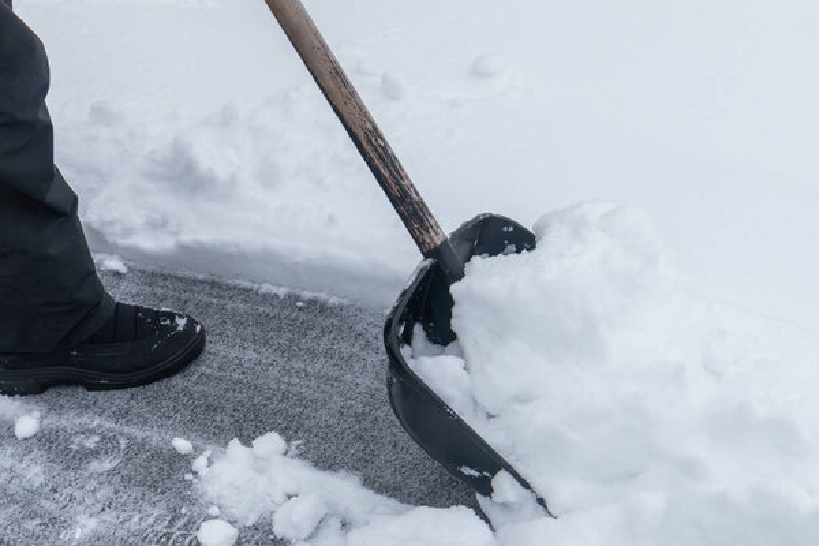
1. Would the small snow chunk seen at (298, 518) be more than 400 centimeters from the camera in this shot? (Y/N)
N.
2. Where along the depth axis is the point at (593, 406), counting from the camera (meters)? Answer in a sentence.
In camera coordinates, the point at (593, 406) has a depth of 1.552 meters.
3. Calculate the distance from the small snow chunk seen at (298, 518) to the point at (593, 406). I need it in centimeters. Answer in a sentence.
As the crow flies, the small snow chunk seen at (298, 518) to the point at (593, 406) is 46.8 centimeters.
